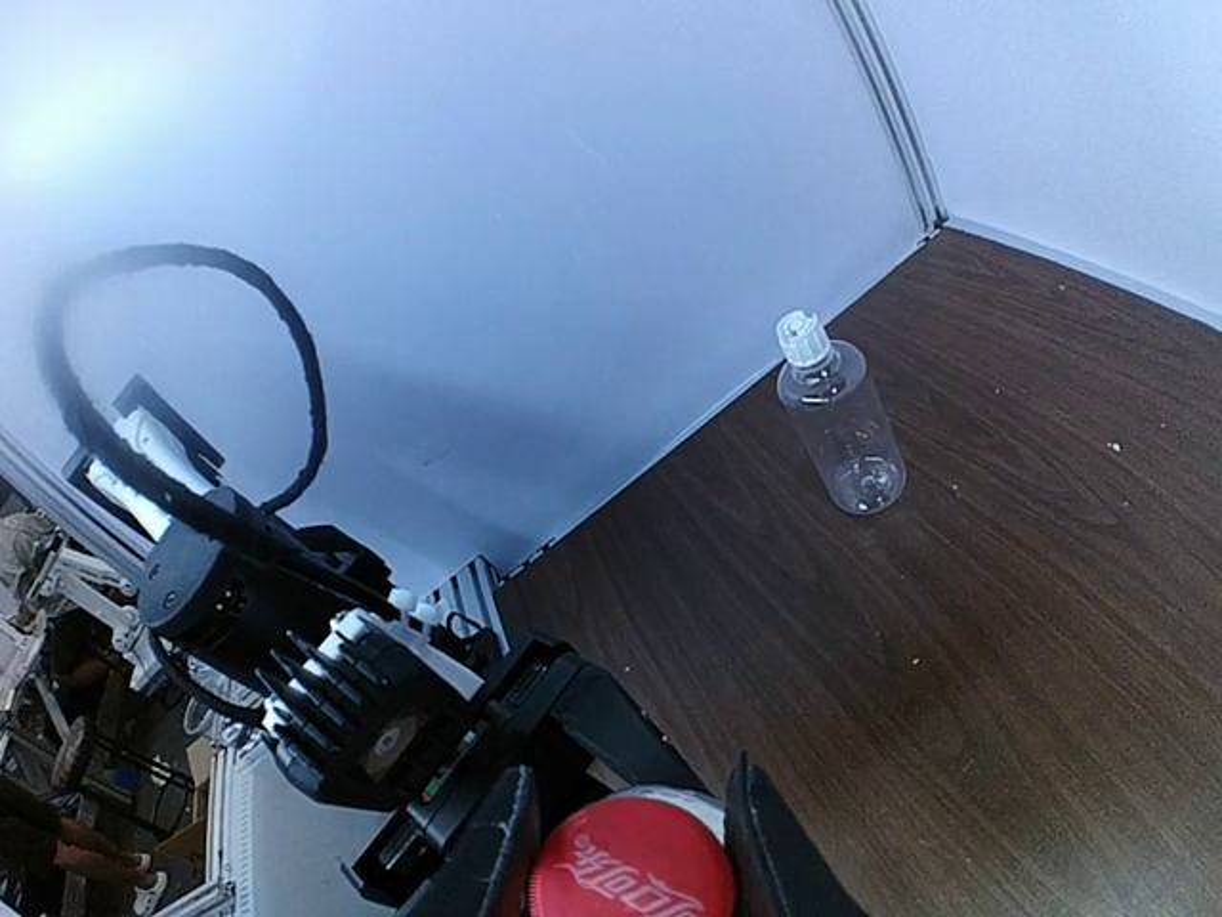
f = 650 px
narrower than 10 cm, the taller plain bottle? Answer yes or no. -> Yes.
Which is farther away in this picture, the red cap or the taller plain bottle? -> taller plain bottle
